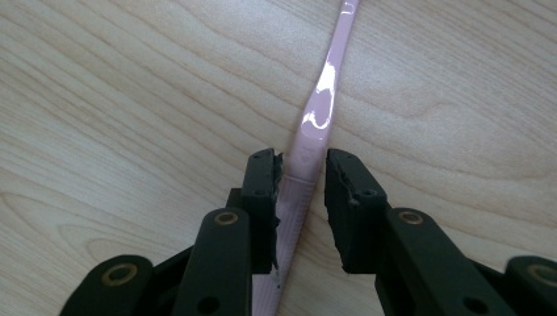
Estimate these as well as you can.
Roughly how far is the spot at 46,61 from the slim pink toothbrush near 318,104 in the actual scene? Report lengths in millimeters.
Answer: About 117 millimeters, straight-line.
From the camera's point of view, is the spot at 329,57 more than 220 millimeters away? (yes/no)
Answer: No.
Please estimate how far the spot at 122,252 lies from the spot at 302,224. Report lengths in millimeters.
Answer: About 85 millimeters apart.
hey which is further back, the spot at 499,38 or the spot at 88,177
Answer: The spot at 88,177, by depth.
What's the straight distance from the spot at 329,57 over to the spot at 488,48? Report lengths in millimeters.
Answer: Close to 59 millimeters.
does the camera sit more than 50 millimeters from the slim pink toothbrush near 318,104
(yes/no)
Answer: Yes.
At what distance from the camera does the spot at 488,48 appear? Report lengths in millimeters.
Answer: Close to 107 millimeters.
